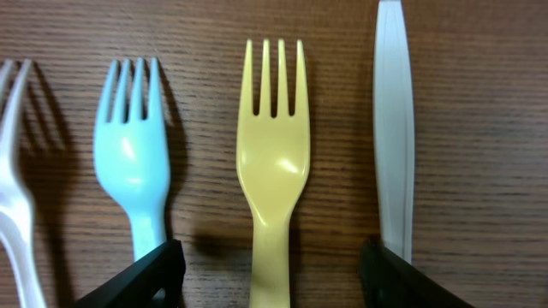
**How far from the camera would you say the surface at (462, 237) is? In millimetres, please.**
around 104 mm

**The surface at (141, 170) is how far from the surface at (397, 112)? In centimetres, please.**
around 9.1 cm

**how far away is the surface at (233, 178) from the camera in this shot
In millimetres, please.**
around 104 mm

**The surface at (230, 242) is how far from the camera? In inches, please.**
around 4.2 in

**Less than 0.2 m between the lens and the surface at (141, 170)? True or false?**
true

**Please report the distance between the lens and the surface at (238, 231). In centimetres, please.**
around 10.6 cm

